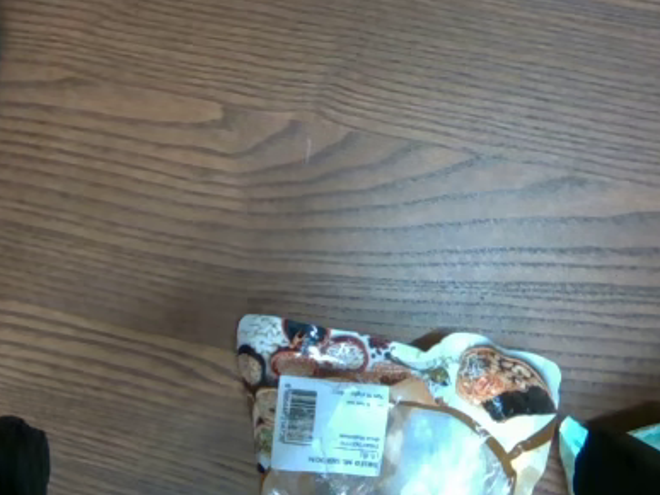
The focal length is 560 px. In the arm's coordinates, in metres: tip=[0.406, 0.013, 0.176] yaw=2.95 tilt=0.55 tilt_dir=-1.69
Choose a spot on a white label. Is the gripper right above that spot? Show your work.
White label: pixel (330, 413)
Going straight down, the gripper lands at: (316, 360)
Offset right in the picture ≈ 0.006 m
Offset up in the picture ≈ -0.022 m
Picture right, in the arm's axes = (cos(yaw), sin(yaw)) = (cos(2.95), sin(2.95)) = (-0.982, 0.190)
Picture up, in the arm's axes = (-sin(yaw), cos(yaw)) = (-0.190, -0.982)
Move = offset right × picture right + offset up × picture up = 0.006 × (-0.982, 0.190) + (-0.022) × (-0.190, -0.982) = (-0.002, 0.023) m
Goal = tip + move = (0.406, 0.013) + (-0.002, 0.023) = (0.404, 0.036) m
Length of the move = √((-0.002)² + 0.023²) = 0.023 m
Lined up (within 0.02 m)? 0.023 ≥ 0.02, so no
